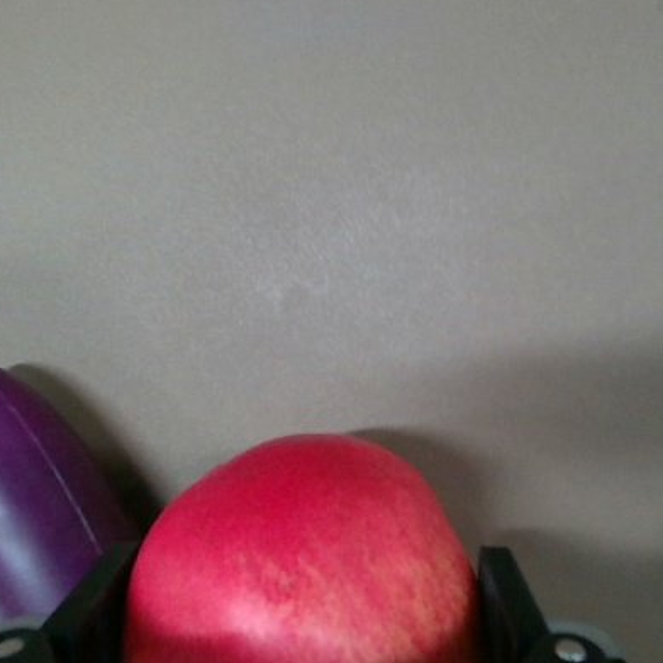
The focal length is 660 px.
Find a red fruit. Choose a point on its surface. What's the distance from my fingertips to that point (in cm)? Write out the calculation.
Where the fingertips would meet: at (315, 568), depth ≈ 16.4 cm
Red fruit: at (304, 597), depth ≈ 11.7 cm
Ahead = object depth − fingertip depth = 11.7 − 16.4 = -4.7 cm
Right of the fingertips ≈ 0.1 cm
Down from the fingertips ≈ -1.2 cm
Total distance = √(ahead² + right² + down²) = √((-4.7)² + 0.1² + (-1.2)²) = 4.9 cm
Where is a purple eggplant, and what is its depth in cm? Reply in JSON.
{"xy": [33, 509], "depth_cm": 16.9}
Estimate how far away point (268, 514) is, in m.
0.13
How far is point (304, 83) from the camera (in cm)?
18.1
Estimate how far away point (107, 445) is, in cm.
19.8
